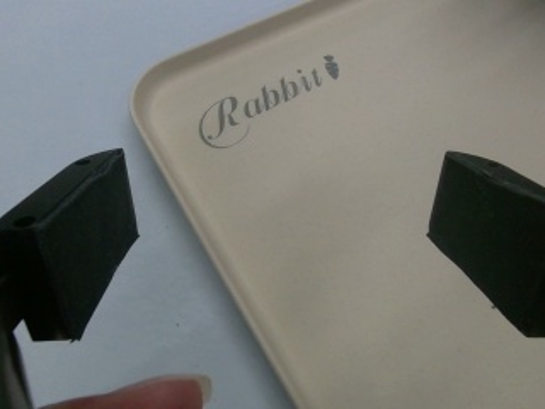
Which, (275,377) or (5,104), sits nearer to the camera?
(275,377)

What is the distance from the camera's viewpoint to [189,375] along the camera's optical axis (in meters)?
0.159

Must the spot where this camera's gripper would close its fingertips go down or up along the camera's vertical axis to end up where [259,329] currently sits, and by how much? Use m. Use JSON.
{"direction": "down", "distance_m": 0.059}

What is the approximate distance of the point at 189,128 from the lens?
8.31 inches

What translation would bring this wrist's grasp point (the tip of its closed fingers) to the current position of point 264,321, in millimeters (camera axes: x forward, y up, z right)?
(62, -58, -5)

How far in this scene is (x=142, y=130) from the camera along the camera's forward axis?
7.77 inches

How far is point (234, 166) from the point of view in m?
0.202

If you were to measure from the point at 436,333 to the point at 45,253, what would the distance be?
166mm

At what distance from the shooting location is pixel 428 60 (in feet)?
0.799

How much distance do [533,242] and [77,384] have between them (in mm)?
172

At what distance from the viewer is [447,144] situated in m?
0.217

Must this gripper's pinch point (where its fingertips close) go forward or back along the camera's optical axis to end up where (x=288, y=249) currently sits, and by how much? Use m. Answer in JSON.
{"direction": "forward", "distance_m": 0.077}

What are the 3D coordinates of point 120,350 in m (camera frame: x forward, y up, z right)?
(0.162, -0.065, -0.068)

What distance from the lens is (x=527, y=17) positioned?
0.869 ft

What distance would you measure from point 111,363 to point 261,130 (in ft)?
0.460

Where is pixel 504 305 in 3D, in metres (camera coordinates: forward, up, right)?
(0.081, -0.022, 0.051)

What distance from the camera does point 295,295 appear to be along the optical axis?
175mm

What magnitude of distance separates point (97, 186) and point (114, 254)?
0.060 feet

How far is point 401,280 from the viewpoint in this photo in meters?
0.181

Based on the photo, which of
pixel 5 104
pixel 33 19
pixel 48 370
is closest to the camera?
pixel 48 370

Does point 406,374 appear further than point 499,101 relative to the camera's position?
No

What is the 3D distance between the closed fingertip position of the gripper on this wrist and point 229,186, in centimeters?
9.3

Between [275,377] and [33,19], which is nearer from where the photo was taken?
[275,377]

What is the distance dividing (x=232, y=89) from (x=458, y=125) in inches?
5.41

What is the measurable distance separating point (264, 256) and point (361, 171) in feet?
0.238

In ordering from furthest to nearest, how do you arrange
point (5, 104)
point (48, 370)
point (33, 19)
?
1. point (33, 19)
2. point (5, 104)
3. point (48, 370)

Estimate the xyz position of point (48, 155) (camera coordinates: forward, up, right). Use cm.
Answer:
(20.1, 2.7, -12.4)
